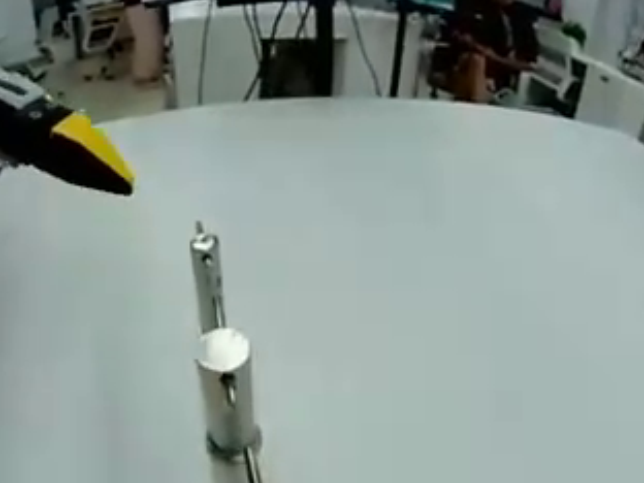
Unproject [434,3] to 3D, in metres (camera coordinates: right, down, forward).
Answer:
(0.483, -0.983, 1.557)

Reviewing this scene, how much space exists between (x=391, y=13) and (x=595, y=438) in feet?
7.072

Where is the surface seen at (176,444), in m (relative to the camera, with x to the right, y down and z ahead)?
(-0.064, 0.090, 0.173)

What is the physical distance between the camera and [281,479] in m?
0.165

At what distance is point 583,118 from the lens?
2.927 m

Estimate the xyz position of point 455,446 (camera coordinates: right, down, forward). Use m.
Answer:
(0.067, 0.093, 0.186)

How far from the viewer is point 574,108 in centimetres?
305.7

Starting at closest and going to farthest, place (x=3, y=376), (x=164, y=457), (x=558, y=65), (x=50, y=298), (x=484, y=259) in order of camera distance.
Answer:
1. (x=164, y=457)
2. (x=3, y=376)
3. (x=50, y=298)
4. (x=484, y=259)
5. (x=558, y=65)

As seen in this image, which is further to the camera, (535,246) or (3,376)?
(535,246)

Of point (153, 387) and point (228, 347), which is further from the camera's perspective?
point (153, 387)

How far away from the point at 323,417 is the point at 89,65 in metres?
4.345

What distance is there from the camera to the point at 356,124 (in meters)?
0.523

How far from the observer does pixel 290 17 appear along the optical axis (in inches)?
73.64

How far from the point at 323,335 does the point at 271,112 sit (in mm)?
375

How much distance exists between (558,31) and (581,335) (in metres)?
3.944

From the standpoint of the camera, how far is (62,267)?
268 mm

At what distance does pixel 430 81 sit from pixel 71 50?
3.438 m

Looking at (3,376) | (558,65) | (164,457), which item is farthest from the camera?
(558,65)

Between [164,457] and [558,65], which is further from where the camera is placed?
[558,65]

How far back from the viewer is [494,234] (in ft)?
1.139

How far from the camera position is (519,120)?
2.180 feet

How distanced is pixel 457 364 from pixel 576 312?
12.4 centimetres

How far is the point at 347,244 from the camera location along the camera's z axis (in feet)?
1.018
